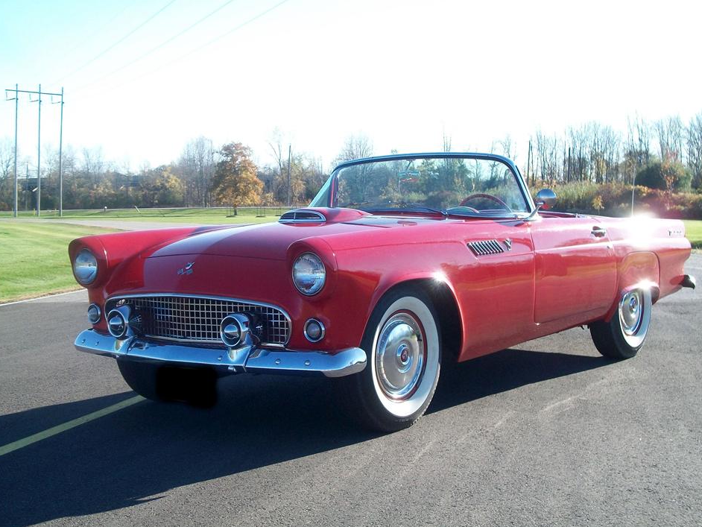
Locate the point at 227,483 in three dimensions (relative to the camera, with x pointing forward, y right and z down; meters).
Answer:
(3.06, -0.54, 0.96)

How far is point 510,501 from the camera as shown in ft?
9.45

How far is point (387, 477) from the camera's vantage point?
311cm

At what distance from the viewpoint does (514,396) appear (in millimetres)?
4492

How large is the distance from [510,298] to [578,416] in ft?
2.57

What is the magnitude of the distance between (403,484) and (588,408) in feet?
5.53

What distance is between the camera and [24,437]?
3.76 meters

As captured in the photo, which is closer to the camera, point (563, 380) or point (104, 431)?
point (104, 431)

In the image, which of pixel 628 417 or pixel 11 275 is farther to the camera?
pixel 11 275

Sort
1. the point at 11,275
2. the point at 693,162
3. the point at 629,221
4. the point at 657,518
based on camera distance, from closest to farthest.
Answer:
the point at 657,518, the point at 629,221, the point at 11,275, the point at 693,162

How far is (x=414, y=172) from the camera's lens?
16.9 ft

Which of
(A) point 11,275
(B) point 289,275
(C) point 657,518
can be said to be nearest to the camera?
(C) point 657,518

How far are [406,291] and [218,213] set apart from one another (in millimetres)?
57847

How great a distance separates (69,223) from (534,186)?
25.7 meters

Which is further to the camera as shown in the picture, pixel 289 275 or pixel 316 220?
pixel 316 220

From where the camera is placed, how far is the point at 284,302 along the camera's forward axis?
3.38m

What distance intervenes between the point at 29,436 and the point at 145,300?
37.5 inches

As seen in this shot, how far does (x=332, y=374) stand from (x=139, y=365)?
5.28ft

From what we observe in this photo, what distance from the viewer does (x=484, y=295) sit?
407cm

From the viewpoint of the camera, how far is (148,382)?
433 centimetres

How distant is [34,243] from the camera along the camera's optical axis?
22.1 meters

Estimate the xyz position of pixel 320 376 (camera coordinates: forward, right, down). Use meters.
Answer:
(3.22, -0.14, 0.52)

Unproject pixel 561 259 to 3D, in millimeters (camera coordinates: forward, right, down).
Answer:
(4718, 1414, -30)
